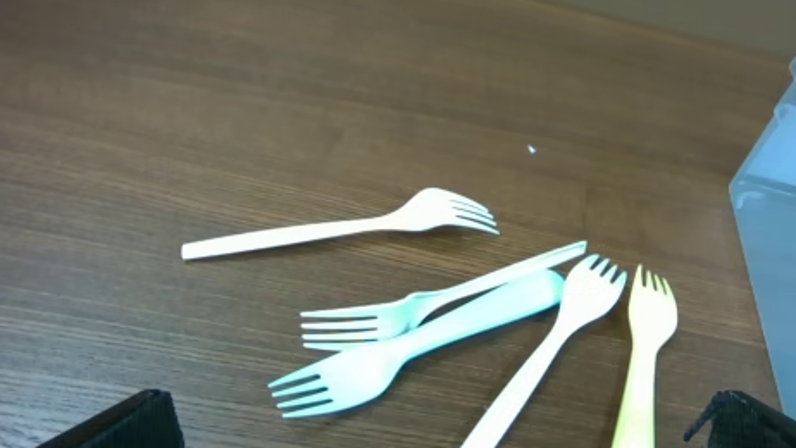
TCP to the forks at [436, 326] along tool axis (m): 0.142
the forks at [436, 326] left/right from fingers (m; use signs: + is right): -0.004
